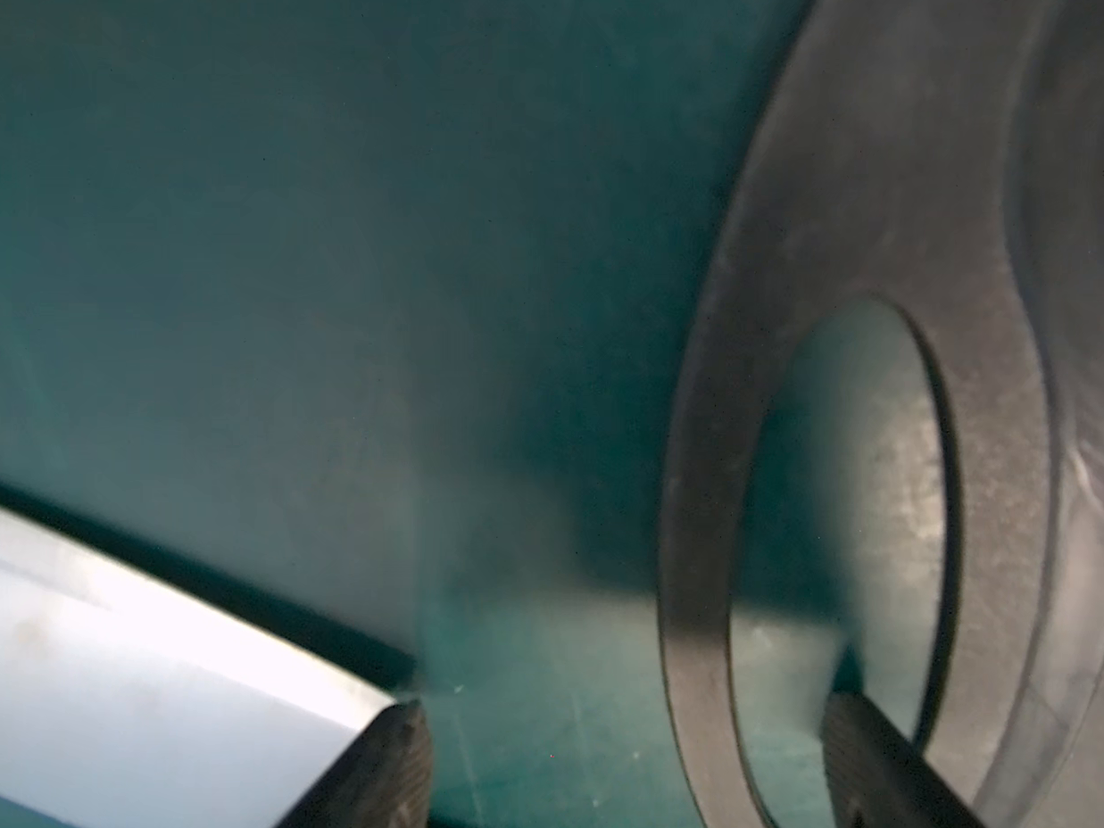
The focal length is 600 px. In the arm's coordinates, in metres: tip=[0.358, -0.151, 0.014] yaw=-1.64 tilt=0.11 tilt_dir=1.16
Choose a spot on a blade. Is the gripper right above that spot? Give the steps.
Blade: pixel (16, 651)
Going straight down, the gripper lands at: (629, 689)
Gap right in the image ≈ -0.111 m
Gap up in the image ≈ -0.006 m (measured parallel to the ground, though from here the point appears above the landing spot)
Image right, in the arm's axes = (cos(yaw), sin(yaw)) = (cos(-1.64), sin(-1.64)) = (-0.069, -0.998)
Image up, in the arm's axes = (-sin(yaw), cos(yaw)) = (0.998, -0.069)
Move = gap right · image right + gap up · image up = -0.111 · (-0.069, -0.998) + (-0.006) · (0.998, -0.069) = (0.002, 0.111) m
Target = tip + move = (0.358, -0.151) + (0.002, 0.111) = (0.360, -0.040) m
Distance to move = √(0.002² + 0.111²) = 0.111 m
Lined up (within 0.02 m)? 0.111 ≥ 0.02, so no
